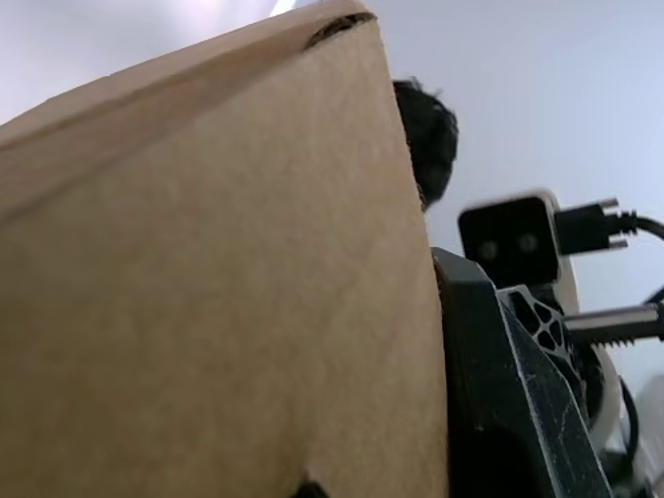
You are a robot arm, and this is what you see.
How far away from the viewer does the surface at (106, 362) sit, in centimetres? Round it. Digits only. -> 5
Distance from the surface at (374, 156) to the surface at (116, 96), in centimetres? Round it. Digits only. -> 3
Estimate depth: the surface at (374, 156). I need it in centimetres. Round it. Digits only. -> 7
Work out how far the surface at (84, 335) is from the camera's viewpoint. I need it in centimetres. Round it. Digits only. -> 5
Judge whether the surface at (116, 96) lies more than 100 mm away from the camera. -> no
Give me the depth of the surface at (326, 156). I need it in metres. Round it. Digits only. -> 0.06
